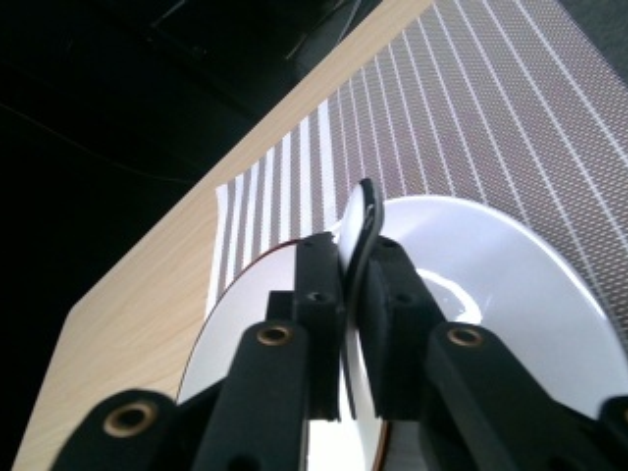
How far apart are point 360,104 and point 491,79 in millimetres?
102

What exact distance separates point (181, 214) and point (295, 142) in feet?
0.676

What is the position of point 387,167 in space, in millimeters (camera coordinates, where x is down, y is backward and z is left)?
(-40, -254, -43)

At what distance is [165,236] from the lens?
50.7 cm

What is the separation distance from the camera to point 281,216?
0.322 meters

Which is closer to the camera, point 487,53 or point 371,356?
point 371,356

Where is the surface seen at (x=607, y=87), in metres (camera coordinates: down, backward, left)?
(-0.060, -0.173, -0.118)

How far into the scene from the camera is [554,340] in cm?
13.8

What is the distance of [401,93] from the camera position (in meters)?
0.275

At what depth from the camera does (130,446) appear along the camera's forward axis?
50mm

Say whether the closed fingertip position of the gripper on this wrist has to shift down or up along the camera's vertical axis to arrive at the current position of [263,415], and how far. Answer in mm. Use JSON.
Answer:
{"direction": "down", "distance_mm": 16}

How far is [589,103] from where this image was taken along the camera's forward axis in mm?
176

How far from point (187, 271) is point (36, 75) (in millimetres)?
1234

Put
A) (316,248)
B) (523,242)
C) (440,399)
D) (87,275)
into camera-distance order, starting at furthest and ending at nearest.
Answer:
(87,275)
(523,242)
(316,248)
(440,399)

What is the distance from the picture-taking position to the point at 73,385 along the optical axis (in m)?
0.541

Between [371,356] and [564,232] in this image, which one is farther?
[564,232]

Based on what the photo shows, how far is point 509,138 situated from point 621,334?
0.323 ft

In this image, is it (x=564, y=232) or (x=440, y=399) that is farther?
(x=564, y=232)

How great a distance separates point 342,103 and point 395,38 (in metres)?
0.058

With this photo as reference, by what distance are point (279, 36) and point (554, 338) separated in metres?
2.217

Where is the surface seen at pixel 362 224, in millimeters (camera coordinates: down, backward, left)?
(-2, -95, -11)

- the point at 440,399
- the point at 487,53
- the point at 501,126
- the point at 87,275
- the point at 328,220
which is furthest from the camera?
the point at 87,275

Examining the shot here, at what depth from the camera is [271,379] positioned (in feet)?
0.199

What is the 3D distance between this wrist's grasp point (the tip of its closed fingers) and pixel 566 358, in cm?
8.2

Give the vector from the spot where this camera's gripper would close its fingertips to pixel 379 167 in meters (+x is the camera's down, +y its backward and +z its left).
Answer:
(-0.047, -0.146, -0.034)

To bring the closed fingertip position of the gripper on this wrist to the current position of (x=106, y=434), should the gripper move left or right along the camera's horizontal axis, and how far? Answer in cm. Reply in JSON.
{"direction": "left", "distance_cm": 3.1}

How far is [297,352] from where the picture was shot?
0.067 meters
